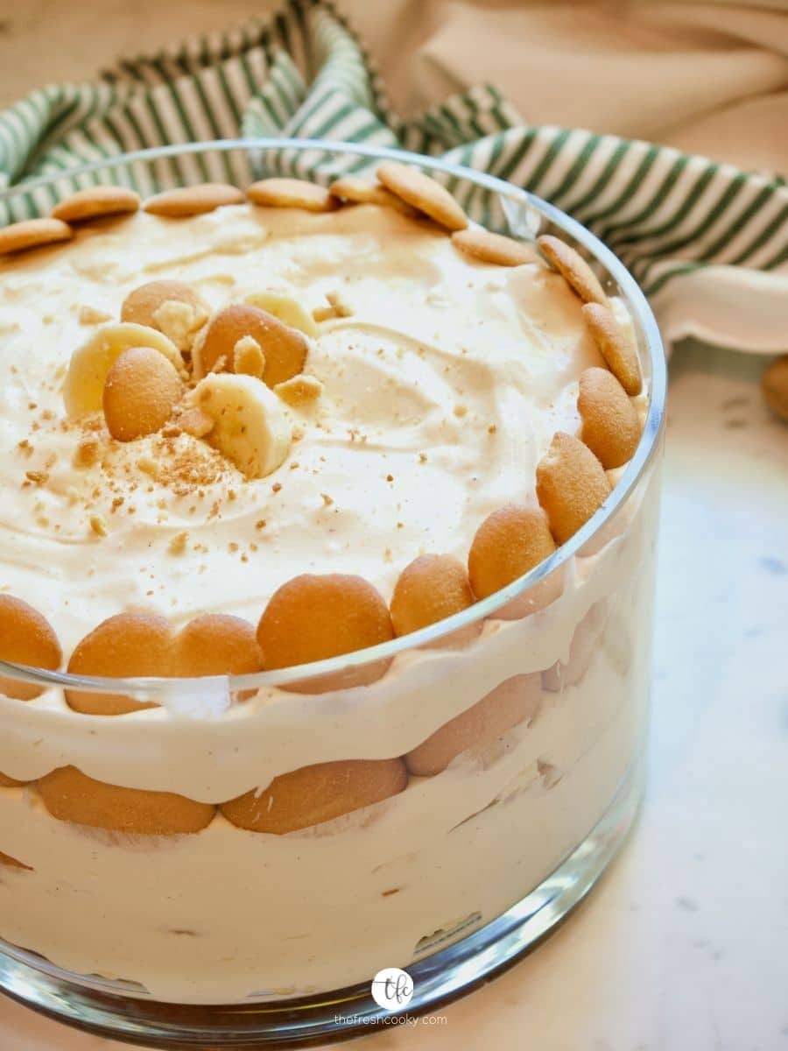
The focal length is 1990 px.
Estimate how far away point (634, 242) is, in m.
0.716
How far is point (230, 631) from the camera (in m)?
0.466
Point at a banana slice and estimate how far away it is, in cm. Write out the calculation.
Location: (103, 361)
Endpoints: (63, 393), (161, 332)
Size in the image = √((161 − 63)² + (393 − 332)²) = 115 px
Physical size ≈ 3.2 cm
Depth = focal length × physical size ÷ size in the image = 1990 × 3.2 ÷ 115 = 55.4 cm
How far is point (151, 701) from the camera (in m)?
0.445
